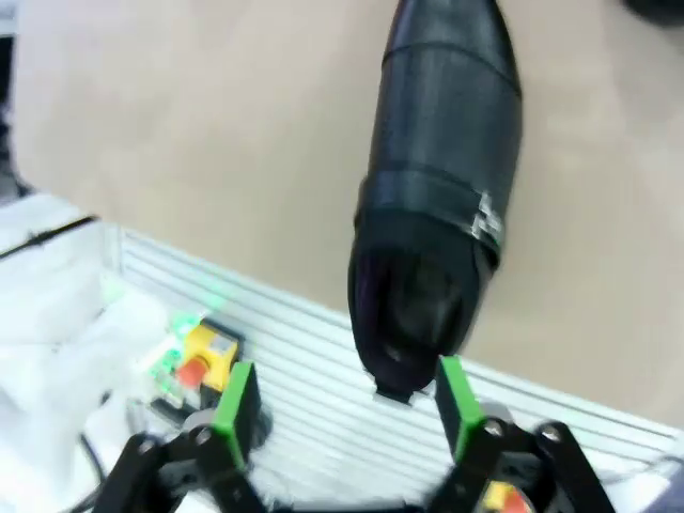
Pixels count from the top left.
Pixel (x=34, y=278) lies at roughly 0.638 metres from the camera.
Pixel (x=92, y=135) has a depth from the camera of 0.343 metres.
Ranking pixel (x=455, y=139) and the red button near (x=190, y=374) by depth, the farther comes out as the red button near (x=190, y=374).
